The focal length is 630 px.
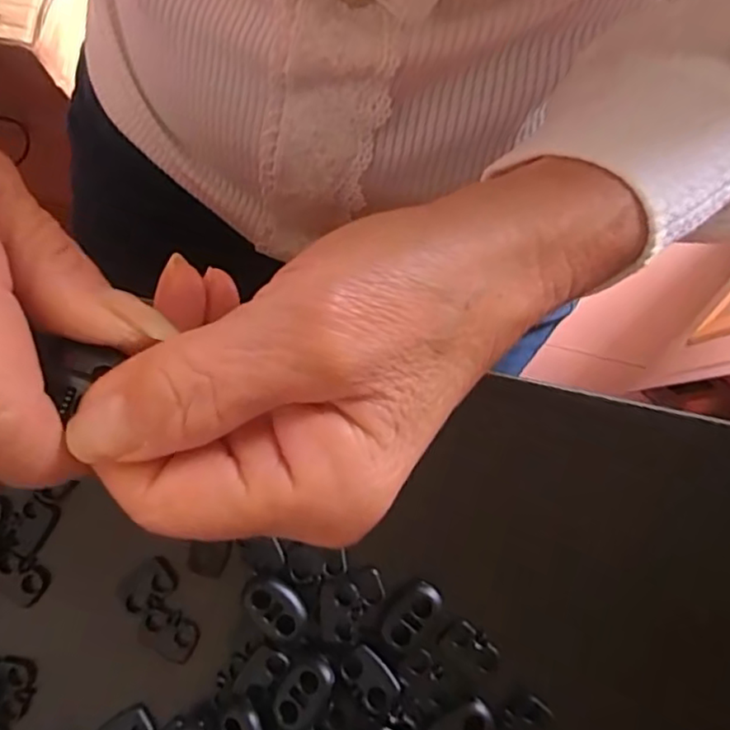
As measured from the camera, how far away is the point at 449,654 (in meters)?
0.19

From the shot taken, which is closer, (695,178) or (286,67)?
(695,178)

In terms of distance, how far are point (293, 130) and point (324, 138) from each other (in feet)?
0.05

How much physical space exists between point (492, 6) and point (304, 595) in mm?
215

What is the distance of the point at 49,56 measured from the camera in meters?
0.52

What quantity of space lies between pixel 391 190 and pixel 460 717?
21.2 cm

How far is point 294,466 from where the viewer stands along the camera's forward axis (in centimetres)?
12.8

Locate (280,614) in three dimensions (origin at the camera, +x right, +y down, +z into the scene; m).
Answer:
(-0.025, 0.073, 0.184)

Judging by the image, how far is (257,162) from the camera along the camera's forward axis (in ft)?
0.97

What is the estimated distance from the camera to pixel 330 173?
0.937 ft

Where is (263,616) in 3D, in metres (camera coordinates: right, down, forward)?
(-0.030, 0.074, 0.183)

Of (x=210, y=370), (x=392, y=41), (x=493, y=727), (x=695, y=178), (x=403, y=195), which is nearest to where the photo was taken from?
(x=210, y=370)

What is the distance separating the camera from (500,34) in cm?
24.2

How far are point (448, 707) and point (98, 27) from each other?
14.83 inches

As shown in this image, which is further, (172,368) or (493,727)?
(493,727)

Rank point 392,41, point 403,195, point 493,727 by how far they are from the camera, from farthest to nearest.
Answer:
1. point 403,195
2. point 392,41
3. point 493,727

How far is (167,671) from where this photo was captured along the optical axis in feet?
0.62

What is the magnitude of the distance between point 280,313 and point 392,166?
186 millimetres

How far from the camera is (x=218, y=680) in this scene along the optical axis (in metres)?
0.19

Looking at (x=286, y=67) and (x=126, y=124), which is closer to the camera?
(x=286, y=67)

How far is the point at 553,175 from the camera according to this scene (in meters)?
0.16

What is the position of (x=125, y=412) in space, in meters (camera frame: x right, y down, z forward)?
(-0.049, 0.010, 0.125)
